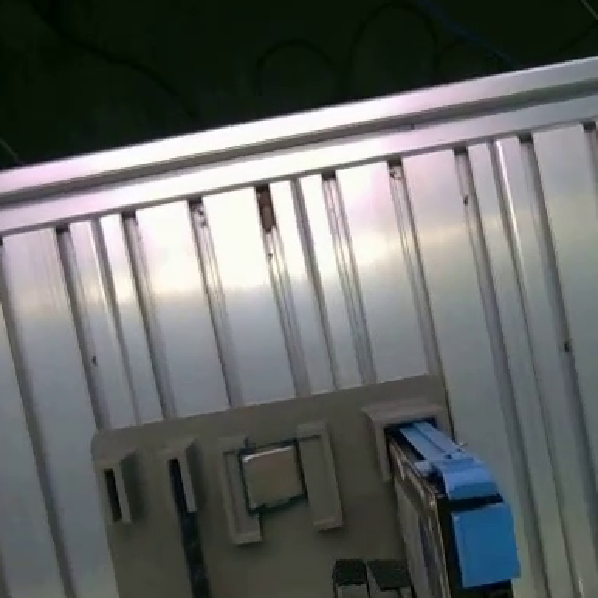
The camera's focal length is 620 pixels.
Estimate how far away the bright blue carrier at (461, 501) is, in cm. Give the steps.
Actual span ≈ 2.2 cm
Opposite edges: (438, 510), (498, 487)
Apparent span = √((498 − 438)² + (510 − 487)²) = 64 px
Depth = focal length × actual span / apparent span = 620 × 2.2 / 64 = 21.3 cm
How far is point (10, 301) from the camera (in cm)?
36.1
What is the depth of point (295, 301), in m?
0.364
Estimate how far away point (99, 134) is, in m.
1.170
